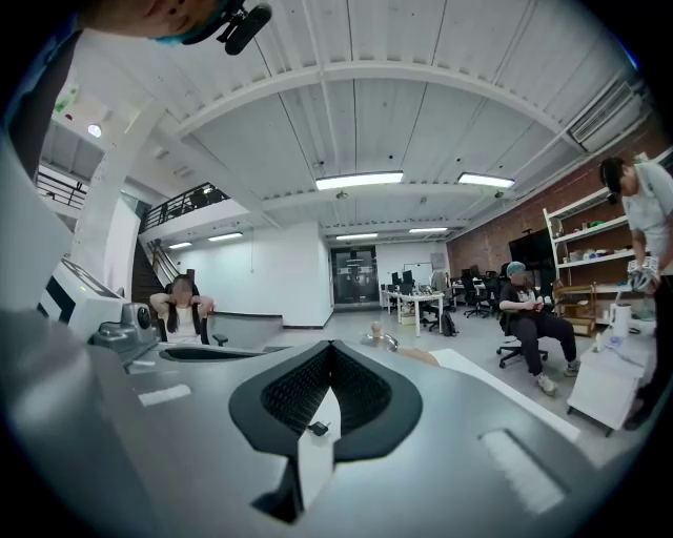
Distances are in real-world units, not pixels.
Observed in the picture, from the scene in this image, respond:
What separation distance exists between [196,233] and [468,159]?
22.012 ft

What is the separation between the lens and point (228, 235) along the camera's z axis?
3686mm

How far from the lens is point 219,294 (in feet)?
13.561

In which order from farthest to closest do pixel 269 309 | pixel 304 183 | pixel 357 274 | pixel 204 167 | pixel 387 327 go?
pixel 357 274 > pixel 269 309 > pixel 387 327 > pixel 304 183 > pixel 204 167

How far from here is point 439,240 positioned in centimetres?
475.5

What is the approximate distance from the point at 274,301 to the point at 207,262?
8.854ft

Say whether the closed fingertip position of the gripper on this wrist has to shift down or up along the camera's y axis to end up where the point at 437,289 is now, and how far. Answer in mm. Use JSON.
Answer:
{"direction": "down", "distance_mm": 420}

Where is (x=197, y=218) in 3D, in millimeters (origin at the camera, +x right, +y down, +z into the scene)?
(-3356, -1187, 3098)

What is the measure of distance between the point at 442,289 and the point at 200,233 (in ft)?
21.471

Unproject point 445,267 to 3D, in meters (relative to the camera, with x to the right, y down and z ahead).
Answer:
(3.597, 0.026, 4.605)

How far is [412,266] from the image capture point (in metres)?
4.738

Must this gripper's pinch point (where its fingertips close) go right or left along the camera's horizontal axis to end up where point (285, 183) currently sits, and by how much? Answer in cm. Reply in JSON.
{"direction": "left", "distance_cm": 84.5}

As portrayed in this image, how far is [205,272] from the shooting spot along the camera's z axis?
4252 mm

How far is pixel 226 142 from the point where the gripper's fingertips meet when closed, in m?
2.490

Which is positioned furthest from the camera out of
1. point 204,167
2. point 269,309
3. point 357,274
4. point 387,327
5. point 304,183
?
point 357,274

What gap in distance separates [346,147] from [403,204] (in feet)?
7.168

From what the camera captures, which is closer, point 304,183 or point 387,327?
point 304,183

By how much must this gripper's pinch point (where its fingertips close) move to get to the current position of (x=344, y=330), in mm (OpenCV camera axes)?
(224, 1407, 3390)

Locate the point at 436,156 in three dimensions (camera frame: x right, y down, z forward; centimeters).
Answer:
(152.4, -165.5, 186.4)

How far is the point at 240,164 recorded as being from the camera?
1.903 meters

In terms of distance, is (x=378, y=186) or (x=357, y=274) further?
(x=357, y=274)

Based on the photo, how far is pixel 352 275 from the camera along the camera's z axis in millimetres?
4961

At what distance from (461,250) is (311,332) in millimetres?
5257

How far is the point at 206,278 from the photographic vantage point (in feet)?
13.872

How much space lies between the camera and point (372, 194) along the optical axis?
2.814m

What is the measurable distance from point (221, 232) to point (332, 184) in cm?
403.7

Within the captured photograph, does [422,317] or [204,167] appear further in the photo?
[422,317]
